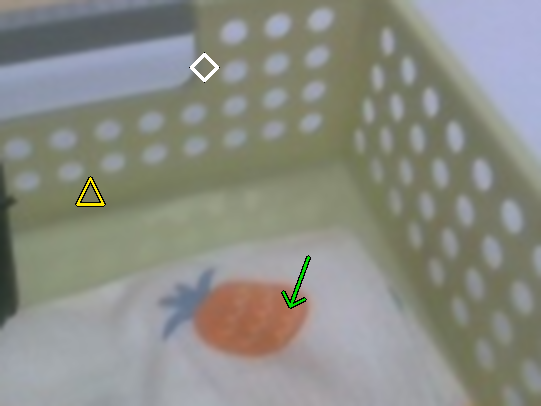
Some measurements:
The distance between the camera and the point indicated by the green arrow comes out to 22cm.
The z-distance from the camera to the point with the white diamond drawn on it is 23cm.
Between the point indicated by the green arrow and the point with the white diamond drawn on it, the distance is 8cm.
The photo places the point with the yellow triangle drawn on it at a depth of 25cm.
